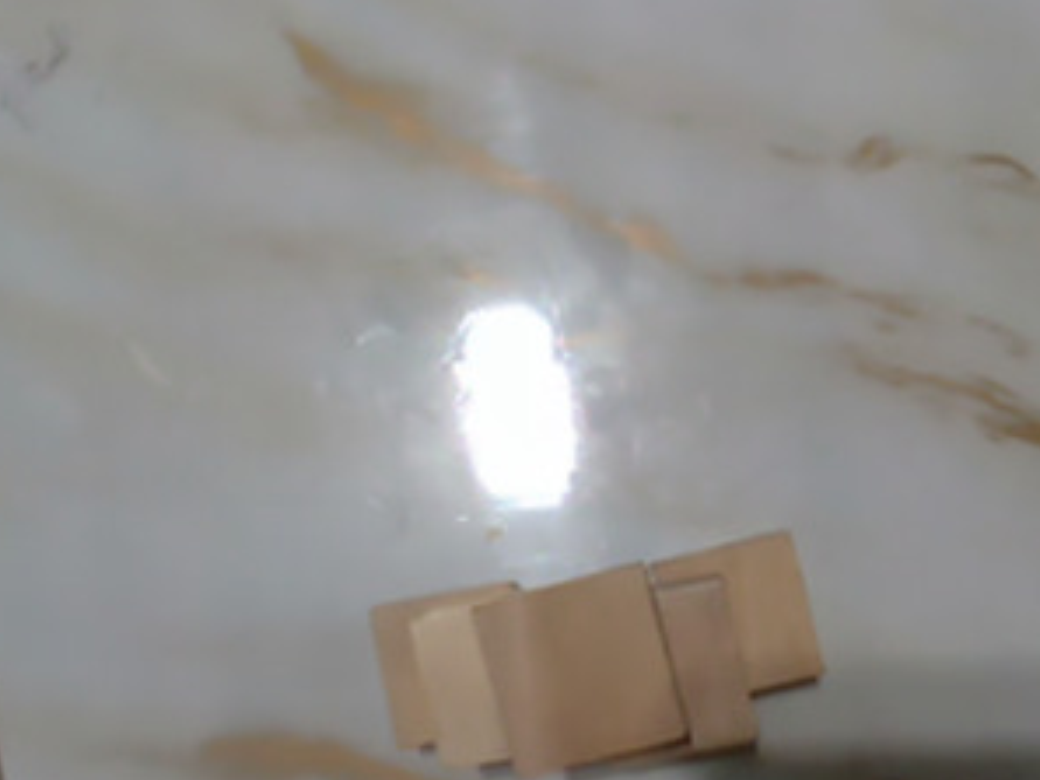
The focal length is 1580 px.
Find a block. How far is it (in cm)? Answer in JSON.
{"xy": [758, 564], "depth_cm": 31.6}
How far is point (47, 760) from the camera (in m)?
0.351
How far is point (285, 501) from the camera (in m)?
0.350
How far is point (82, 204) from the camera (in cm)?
35.1
